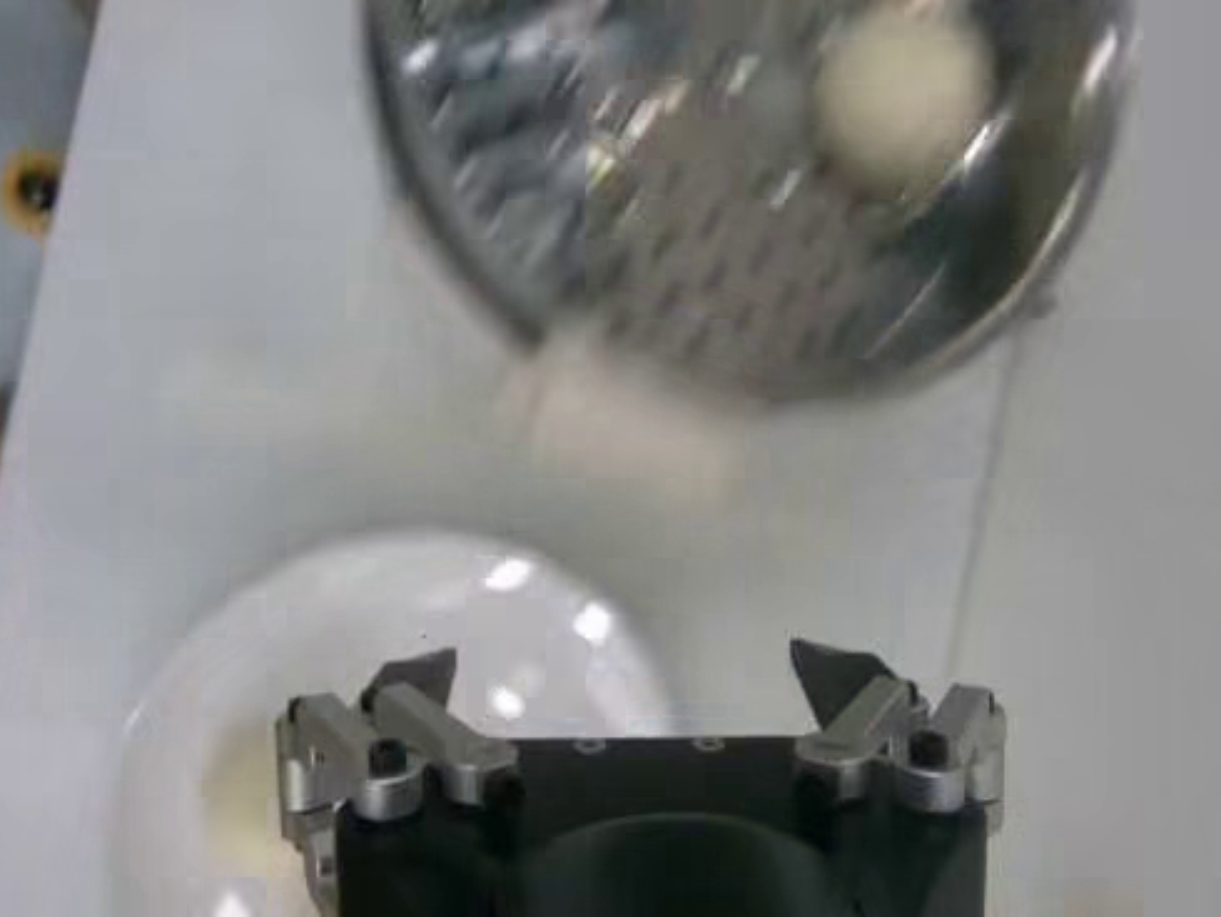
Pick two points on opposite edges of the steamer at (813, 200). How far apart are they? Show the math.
Physical size: about 26.2 cm
Edges: (414, 200), (1092, 200)
Size in the image = 1092 - 414 = 678 px
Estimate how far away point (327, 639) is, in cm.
45.0
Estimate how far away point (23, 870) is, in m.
0.418
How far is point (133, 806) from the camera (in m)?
0.418
